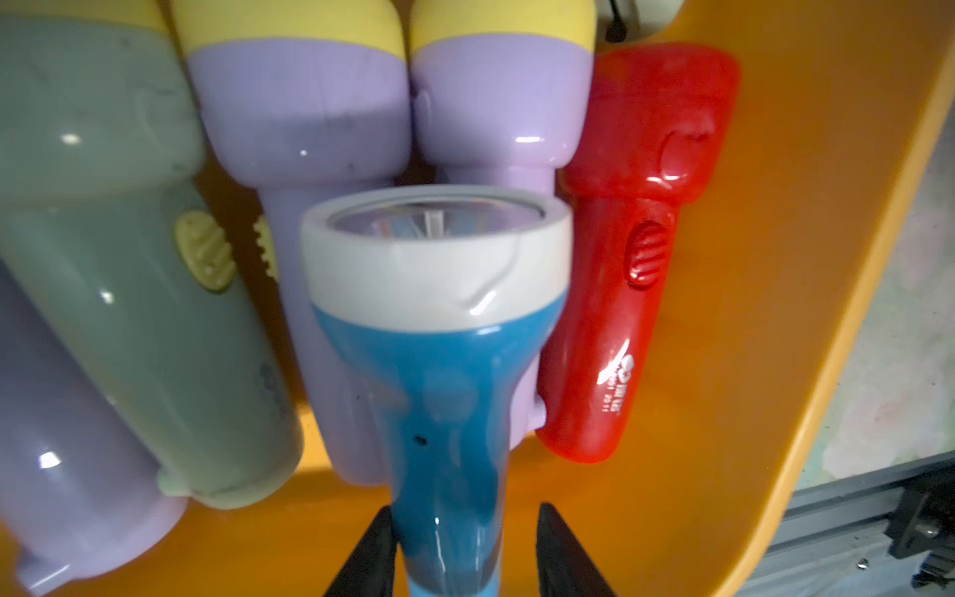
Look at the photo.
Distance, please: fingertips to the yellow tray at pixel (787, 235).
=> 109 millimeters
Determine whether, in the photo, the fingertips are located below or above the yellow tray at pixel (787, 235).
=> below
